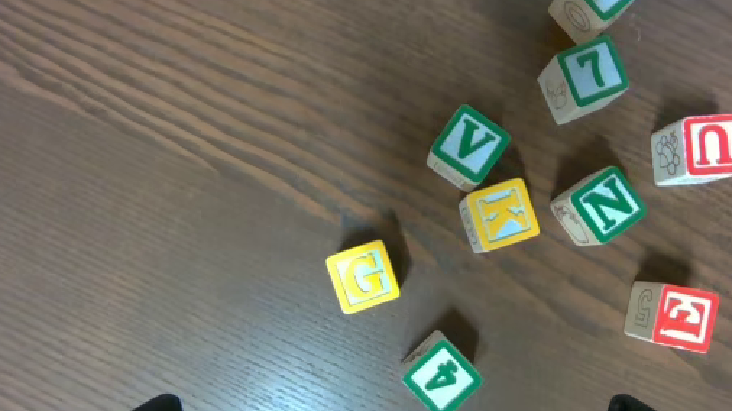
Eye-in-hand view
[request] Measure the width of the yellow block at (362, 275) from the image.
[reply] 2.9 cm
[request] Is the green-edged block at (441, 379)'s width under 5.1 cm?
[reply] Yes
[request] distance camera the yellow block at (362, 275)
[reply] 23.3 cm
